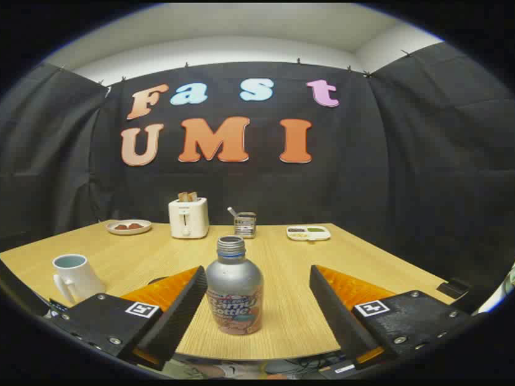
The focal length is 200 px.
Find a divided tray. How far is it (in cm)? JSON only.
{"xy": [308, 233], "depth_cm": 65.2}
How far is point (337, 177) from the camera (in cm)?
85.6
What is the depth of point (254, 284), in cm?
18.5
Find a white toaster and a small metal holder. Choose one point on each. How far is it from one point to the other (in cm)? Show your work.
White toaster: pixel (188, 217), depth ≈ 61.0 cm
Small metal holder: pixel (244, 224), depth ≈ 65.9 cm
Offset across the image ≈ 17.6 cm
Depth offset = 65.9 − 61.0 = 4.9 cm
Distance = √(offset across the image² + depth offset²) = √(17.6² + 4.9²) = 18.3 cm
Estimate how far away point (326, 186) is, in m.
0.862
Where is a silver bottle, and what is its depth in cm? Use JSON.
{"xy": [234, 287], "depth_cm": 17.6}
